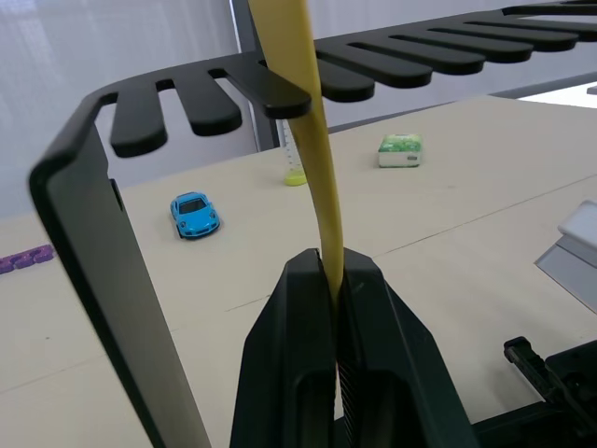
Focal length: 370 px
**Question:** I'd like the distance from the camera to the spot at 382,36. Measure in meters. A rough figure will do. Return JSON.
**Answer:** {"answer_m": 0.08}

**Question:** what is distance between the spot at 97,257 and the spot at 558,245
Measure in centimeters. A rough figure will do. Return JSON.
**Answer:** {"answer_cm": 16}

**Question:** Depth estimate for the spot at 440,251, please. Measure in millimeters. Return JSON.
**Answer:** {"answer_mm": 308}

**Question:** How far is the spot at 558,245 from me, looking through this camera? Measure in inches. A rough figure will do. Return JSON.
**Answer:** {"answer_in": 6}

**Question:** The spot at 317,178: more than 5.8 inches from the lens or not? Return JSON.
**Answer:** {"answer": false}

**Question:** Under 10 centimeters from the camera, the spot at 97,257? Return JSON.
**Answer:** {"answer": true}

